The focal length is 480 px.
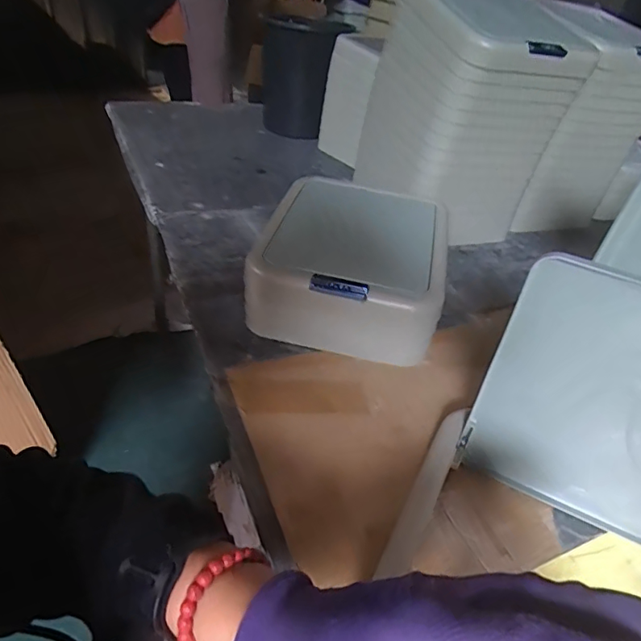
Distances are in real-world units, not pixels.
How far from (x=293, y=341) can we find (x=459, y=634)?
367 millimetres

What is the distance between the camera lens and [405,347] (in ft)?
1.682

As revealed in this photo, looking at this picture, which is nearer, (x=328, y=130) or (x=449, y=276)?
(x=449, y=276)

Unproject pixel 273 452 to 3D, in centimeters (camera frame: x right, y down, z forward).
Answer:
(-4.0, 11.4, 41.7)

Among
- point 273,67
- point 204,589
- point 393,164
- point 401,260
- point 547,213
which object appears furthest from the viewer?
point 273,67

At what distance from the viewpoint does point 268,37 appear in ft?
3.386

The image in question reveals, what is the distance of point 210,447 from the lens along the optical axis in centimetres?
134.7

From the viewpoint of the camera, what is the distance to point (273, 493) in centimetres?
39.1

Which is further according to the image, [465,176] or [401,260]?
[465,176]

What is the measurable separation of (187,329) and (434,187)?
116.3 centimetres

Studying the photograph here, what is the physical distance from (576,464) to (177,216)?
66.2cm

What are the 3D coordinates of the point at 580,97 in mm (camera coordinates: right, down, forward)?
(374, -322, 696)

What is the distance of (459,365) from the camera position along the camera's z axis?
0.542 m

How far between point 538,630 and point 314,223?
0.493 m

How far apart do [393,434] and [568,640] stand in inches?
10.91

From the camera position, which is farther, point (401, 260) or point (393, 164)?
point (393, 164)

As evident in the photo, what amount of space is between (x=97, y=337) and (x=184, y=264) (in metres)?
1.202

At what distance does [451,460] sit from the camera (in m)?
0.391

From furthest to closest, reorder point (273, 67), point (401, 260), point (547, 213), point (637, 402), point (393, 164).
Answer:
1. point (273, 67)
2. point (393, 164)
3. point (547, 213)
4. point (401, 260)
5. point (637, 402)

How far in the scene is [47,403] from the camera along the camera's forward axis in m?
1.365

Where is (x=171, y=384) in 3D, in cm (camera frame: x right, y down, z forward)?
(-44.4, 19.0, 143.4)

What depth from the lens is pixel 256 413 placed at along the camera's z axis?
1.472 feet

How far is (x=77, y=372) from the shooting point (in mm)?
1396
